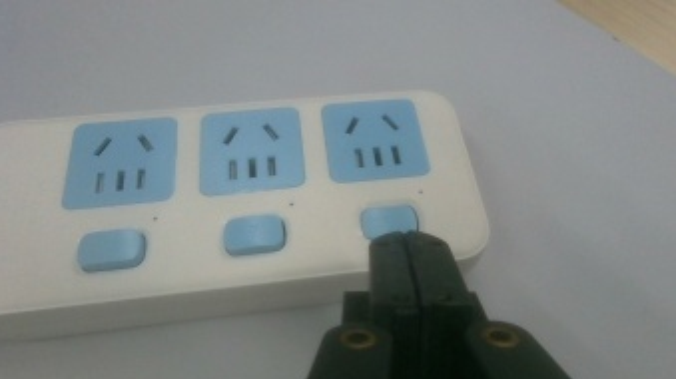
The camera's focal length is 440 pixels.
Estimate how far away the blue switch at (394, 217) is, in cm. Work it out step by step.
Actual span ≈ 1.8 cm
Opposite edges: (362, 224), (415, 214)
Span in the image = √((415 - 362)² + (224 - 214)²) = 54 px
Distance = focal length × actual span / span in the image = 440 × 1.8 / 54 = 14.7 cm
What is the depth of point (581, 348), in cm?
15.6
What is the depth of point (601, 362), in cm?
15.4
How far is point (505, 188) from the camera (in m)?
0.184
